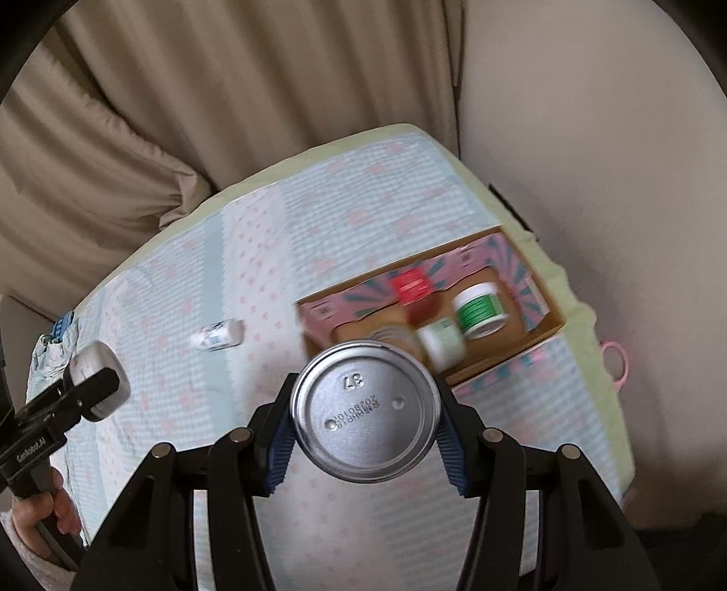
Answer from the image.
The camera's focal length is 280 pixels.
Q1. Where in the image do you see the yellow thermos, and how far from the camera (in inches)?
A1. Can't see any yellow thermos.

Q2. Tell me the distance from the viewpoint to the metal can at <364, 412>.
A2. Approximately 3.6 inches.

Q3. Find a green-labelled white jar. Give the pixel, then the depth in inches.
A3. <481, 311>, 13.4 inches

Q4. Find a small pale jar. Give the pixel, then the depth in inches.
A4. <441, 340>, 13.4 inches

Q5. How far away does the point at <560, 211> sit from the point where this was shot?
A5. Approximately 18.7 inches.

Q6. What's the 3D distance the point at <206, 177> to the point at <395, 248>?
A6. Approximately 27.1 inches.

